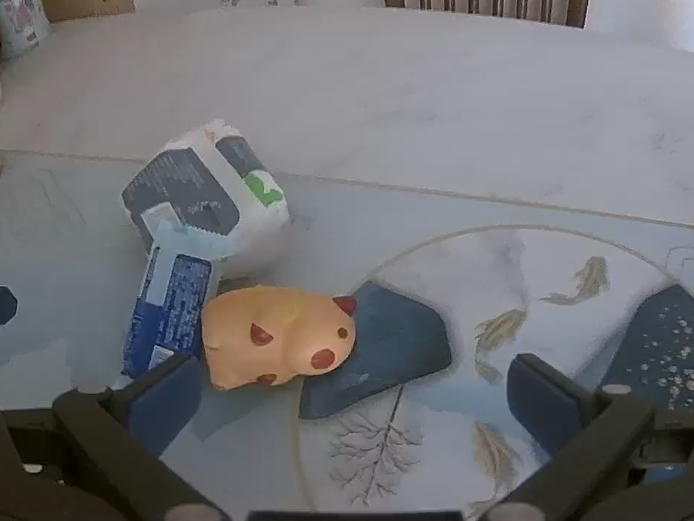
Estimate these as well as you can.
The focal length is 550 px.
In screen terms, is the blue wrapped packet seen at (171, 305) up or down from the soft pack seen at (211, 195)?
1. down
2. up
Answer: 1.
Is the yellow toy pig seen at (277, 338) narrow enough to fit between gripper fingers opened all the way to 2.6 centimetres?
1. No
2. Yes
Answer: 1.
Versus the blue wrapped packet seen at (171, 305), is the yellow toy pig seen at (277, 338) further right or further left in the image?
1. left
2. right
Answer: 2.
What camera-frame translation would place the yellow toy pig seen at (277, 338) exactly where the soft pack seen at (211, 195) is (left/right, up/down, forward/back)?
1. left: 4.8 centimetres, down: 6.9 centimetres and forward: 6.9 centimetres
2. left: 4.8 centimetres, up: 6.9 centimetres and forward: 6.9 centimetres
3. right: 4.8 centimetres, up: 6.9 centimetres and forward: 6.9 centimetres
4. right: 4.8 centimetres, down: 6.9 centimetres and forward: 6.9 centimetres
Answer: 2.
